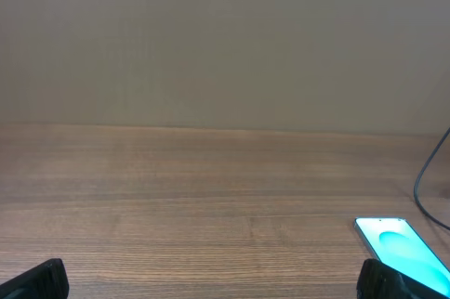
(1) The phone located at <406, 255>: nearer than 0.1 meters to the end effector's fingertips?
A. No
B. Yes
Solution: A. No
